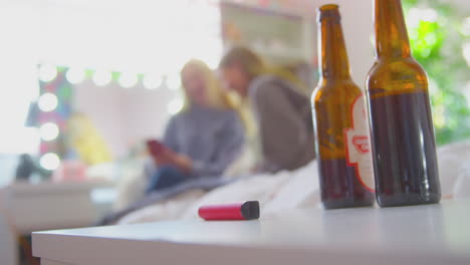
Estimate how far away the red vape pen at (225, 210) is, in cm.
51.3
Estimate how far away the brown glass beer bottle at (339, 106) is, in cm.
60.7
